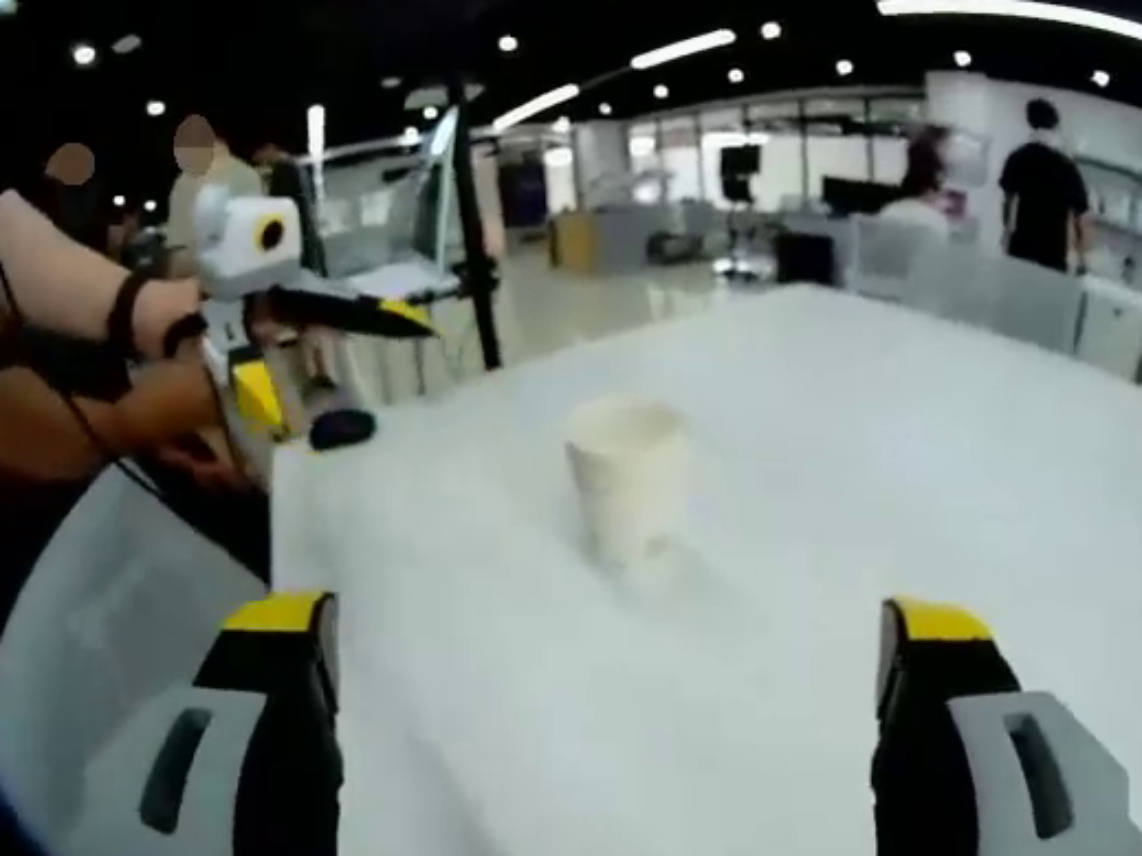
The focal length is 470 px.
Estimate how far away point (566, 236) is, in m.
5.479
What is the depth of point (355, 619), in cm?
28.2
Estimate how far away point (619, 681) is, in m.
0.240
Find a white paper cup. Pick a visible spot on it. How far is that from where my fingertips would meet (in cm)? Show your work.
Where the fingertips would meet: pixel (643, 586), depth: about 12.8 cm
White paper cup: pixel (612, 476), depth: about 27.7 cm
Ahead = object depth - fingertip depth = 27.7 - 12.8 = 14.9 cm
Right of the fingertips: about -0.7 cm
Down from the fingertips: about -0.7 cm
Straight-line distance = sqrt(ahead^2 + right^2 + down^2) = sqrt(14.9^2 + (-0.7)^2 + (-0.7)^2) = 14.9 cm
